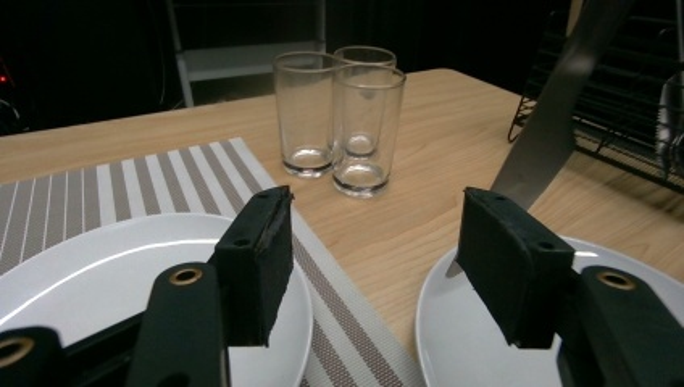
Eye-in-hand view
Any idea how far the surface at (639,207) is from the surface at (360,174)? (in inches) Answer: 12.7 inches
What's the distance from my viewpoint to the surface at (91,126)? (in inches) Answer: 17.0 inches
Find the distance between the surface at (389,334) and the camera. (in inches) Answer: 9.4 inches
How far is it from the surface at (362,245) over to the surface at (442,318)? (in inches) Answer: 3.5 inches
